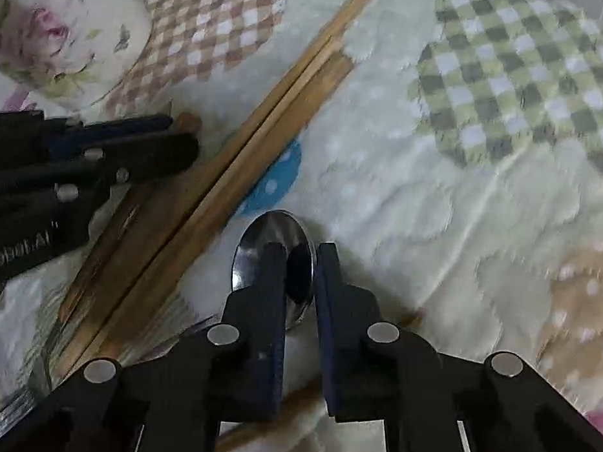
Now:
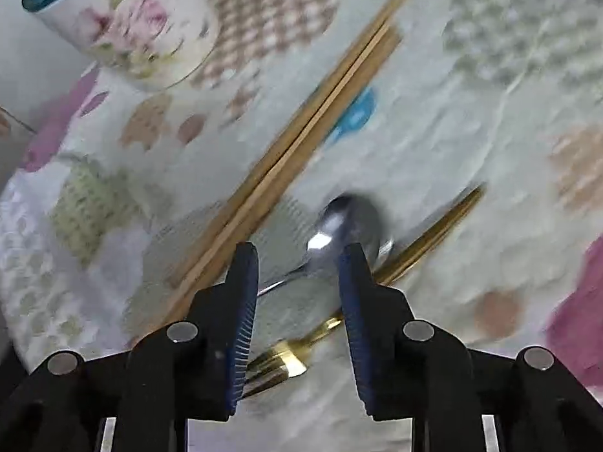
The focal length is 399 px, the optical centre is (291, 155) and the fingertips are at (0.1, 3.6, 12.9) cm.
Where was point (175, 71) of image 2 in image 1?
[92, 89]
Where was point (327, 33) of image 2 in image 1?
[262, 51]
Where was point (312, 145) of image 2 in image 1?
[208, 221]
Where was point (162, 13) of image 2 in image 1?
[60, 26]
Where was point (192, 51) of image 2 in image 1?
[110, 67]
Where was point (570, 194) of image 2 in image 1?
[565, 347]
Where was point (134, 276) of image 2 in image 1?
[29, 338]
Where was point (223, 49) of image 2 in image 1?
[146, 64]
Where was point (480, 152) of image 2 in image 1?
[439, 267]
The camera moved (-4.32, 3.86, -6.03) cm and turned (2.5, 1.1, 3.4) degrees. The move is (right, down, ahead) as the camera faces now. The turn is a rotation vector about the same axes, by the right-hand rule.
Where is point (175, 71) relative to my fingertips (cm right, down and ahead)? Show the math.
Match in image 1: (92, 89)
Lens distortion: too large to triangulate
Depth by eye ≈ 27.4 cm
Right of the camera ≈ -8.4 cm
Down from the camera ≈ -6.1 cm
From the fingertips = (right, down, depth) - fingertips = (-8.4, -6.1, 27.4) - (0.1, 3.6, 12.9) = (-8.5, -9.7, 14.5) cm
Between the fingers? no
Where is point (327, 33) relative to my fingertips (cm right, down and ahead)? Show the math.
Match in image 1: (262, 51)
Lens distortion: small
With the camera's turn undone = (262, 51) rotated by (-2.5, -1.1, -3.4) degrees = (249, 71)
Parallax in x = 249 - 327 = -78 px
Pixels from centre = 249 - 291 = -42 px
Depth = (focal length × move right - pixels from centre × move ahead) / parallax = (399 × (-4.32) - (-42) × (-6.03)) / (-78) = (-1723.68 - 253.26) / (-78) = -1976.94 / (-78) = 25.3 cm
Right of the camera ≈ 2.3 cm
Down from the camera ≈ -8.0 cm
From the fingertips = (right, down, depth) - fingertips = (2.3, -8.0, 25.3) - (0.1, 3.6, 12.9) = (2.2, -11.6, 12.4) cm
Between the fingers? no
